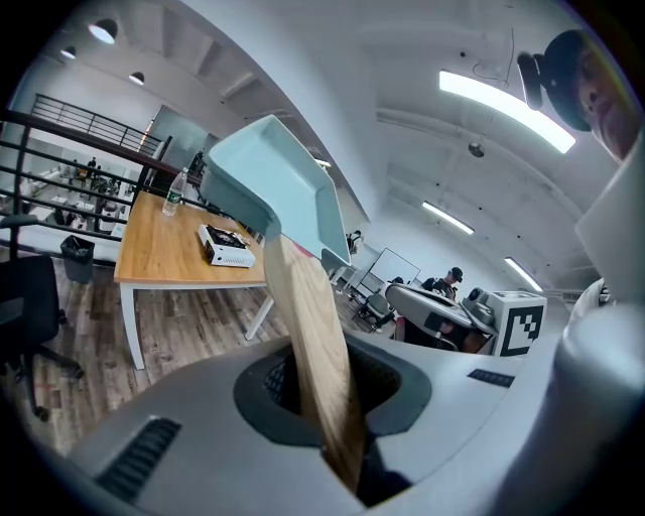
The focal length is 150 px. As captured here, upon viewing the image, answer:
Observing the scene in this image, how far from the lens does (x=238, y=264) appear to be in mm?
785

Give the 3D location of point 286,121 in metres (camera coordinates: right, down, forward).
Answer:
(-1.117, -4.105, 3.664)

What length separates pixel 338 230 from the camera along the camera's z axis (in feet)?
0.64

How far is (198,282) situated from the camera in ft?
1.74

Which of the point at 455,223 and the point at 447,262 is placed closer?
the point at 455,223

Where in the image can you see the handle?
(317, 343)

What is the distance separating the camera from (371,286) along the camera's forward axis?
428.2 cm

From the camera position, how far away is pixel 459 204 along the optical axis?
8.635 feet

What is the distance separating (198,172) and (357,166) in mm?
4969

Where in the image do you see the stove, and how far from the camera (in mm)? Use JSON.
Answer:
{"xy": [226, 247], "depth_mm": 743}

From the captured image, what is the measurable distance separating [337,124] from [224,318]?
2681 millimetres

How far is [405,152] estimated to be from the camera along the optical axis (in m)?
2.52

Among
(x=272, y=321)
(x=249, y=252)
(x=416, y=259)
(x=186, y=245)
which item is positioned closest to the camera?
(x=186, y=245)

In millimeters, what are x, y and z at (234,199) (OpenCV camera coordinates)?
(-69, -44, 104)

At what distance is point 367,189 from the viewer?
3.27 metres

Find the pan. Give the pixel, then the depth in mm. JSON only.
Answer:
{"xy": [272, 191], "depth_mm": 166}

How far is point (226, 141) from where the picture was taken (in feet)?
0.34

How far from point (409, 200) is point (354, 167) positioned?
244.0cm

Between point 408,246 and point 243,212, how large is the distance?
465.4cm

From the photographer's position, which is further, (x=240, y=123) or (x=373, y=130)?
(x=240, y=123)
